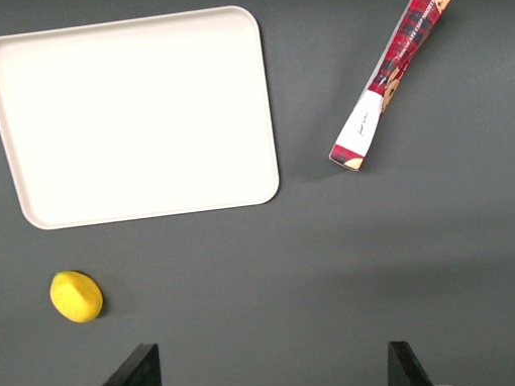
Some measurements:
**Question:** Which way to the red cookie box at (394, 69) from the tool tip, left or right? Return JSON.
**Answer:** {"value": "right"}

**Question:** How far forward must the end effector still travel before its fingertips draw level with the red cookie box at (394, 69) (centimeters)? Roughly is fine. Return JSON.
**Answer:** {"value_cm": 32}

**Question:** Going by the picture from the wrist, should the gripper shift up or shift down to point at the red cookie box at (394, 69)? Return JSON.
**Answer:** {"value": "up"}

